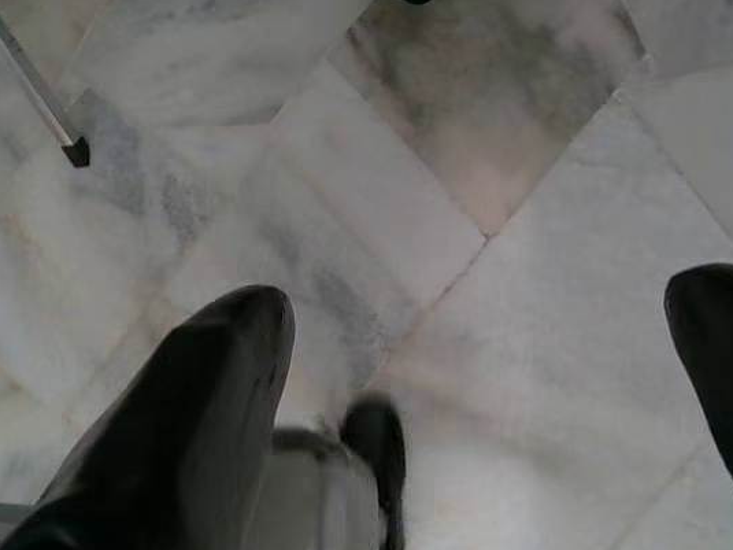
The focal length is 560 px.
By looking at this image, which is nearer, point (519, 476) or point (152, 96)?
point (519, 476)

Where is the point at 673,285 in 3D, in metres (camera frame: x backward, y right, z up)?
(-0.098, 0.056, -0.002)

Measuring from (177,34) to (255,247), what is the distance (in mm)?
304

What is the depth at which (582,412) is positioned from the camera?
0.603 meters

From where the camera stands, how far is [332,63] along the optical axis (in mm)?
686

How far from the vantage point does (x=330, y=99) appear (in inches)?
26.84

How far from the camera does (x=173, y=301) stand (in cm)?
69.2

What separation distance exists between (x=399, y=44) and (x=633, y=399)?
497mm

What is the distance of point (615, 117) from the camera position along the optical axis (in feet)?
2.049

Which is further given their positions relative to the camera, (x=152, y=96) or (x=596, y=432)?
(x=152, y=96)

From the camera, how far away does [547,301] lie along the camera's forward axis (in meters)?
0.619

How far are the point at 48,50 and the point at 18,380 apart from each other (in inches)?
17.30

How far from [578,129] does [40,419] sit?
74.7cm

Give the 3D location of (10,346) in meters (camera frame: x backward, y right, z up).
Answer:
(-0.725, -0.456, -0.091)

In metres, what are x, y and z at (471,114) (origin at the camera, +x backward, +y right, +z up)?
(-0.652, 0.126, 0.191)

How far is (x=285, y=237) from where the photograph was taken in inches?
26.56

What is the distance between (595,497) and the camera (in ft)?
1.948

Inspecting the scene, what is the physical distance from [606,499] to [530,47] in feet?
1.723

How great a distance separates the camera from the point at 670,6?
0.626m

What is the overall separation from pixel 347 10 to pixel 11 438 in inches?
26.87

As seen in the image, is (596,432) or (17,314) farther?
(17,314)
